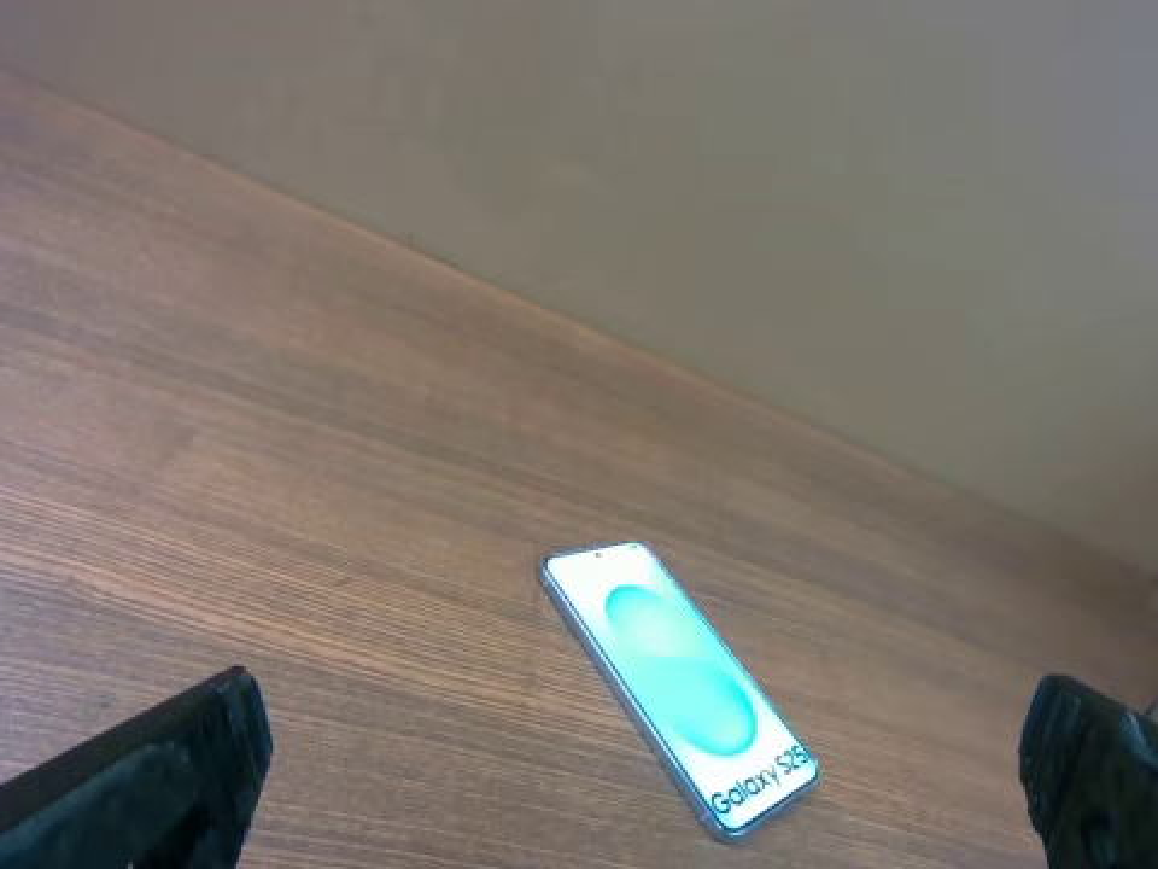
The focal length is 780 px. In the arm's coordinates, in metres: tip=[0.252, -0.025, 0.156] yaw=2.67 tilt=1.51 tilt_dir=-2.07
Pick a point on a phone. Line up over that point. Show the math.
Phone: at (734, 756)
Spot straight below the gripper: below the picture
Gap right in the picture: about 0.124 m
Gap up in the picture: about 0.149 m
Picture right, in the arm's axes = (cos(yaw), sin(yaw)) = (cos(2.67), sin(2.67)) = (-0.891, 0.454)
Picture up, in the arm's axes = (-sin(yaw), cos(yaw)) = (-0.454, -0.891)
Move = gap right * picture right + gap up * picture up = 0.124 * (-0.891, 0.454) + 0.149 * (-0.454, -0.891) = (-0.178, -0.076) m
New position = tip + move = (0.252, -0.025) + (-0.178, -0.076) = (0.074, -0.101) m
Length of the move = sqrt((-0.178)^2 + (-0.076)^2) = 0.194 m
Lined up to begin with (within 0.02 m)? 0.194 >= 0.02, so no
